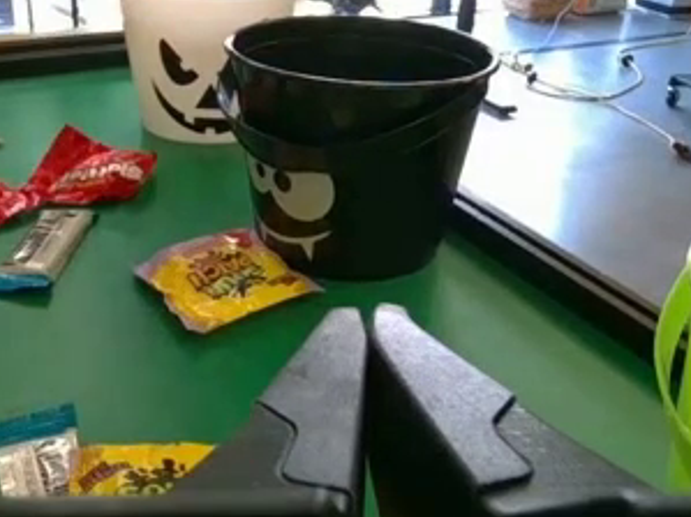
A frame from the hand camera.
(1) Which has the larger depth value, the black bucket located at (357, 141) or the spot at pixel (641, 8)?
Solution: The spot at pixel (641, 8)
(2) i need the depth for the spot at pixel (664, 188)
Give it in m.
Solution: 2.769m
(3) What's the depth of the spot at pixel (546, 455) in this frame? Give it in m.
Solution: 0.067m
(4) Which lies at a shorter distance from the camera: the spot at pixel (620, 91) or the spot at pixel (68, 206)?
Solution: The spot at pixel (68, 206)
